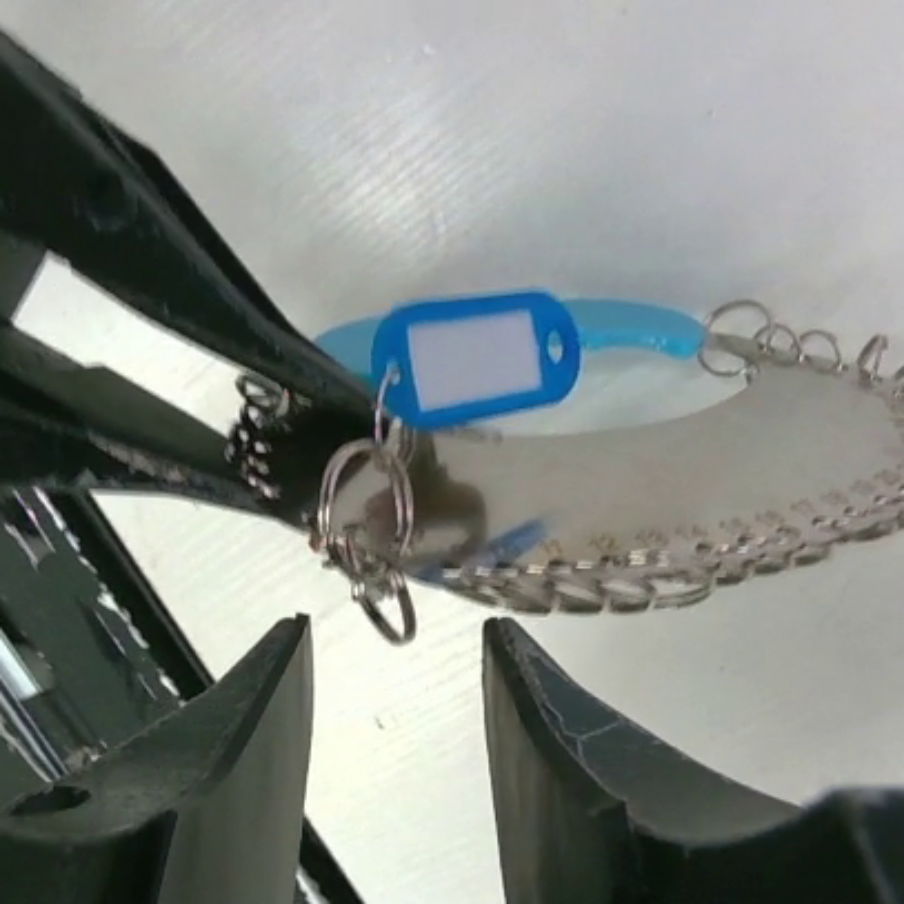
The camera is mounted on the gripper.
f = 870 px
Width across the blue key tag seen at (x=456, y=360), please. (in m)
0.021

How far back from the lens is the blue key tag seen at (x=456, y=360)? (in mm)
149

